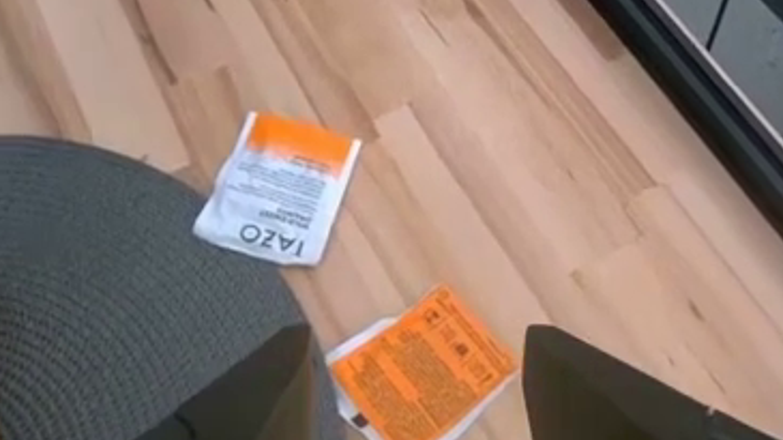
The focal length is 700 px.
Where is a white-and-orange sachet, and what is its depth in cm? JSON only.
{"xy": [279, 187], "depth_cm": 34.9}
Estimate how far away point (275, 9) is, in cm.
40.7
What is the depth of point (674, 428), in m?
0.071
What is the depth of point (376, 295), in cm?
33.8
